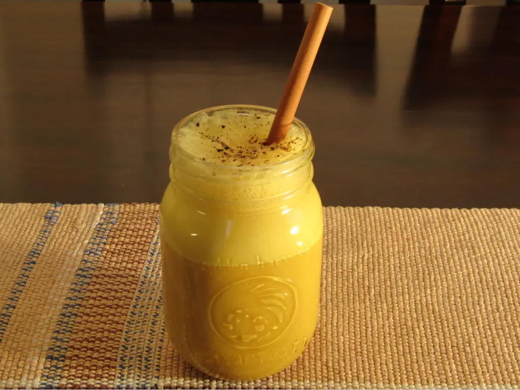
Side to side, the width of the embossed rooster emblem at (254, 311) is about 4.4 centimetres.
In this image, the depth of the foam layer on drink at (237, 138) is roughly 50.4 centimetres.
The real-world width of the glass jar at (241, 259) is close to 7.8 centimetres.
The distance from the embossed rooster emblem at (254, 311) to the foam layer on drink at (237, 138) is 8.6 centimetres.
